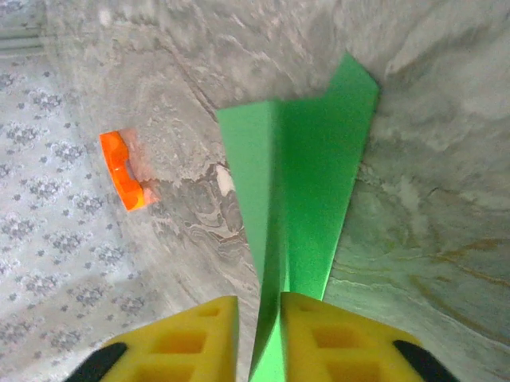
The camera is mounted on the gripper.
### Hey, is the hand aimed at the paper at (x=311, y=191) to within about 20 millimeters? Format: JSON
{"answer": false}

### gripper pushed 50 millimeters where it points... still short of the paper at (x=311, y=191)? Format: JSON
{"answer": false}

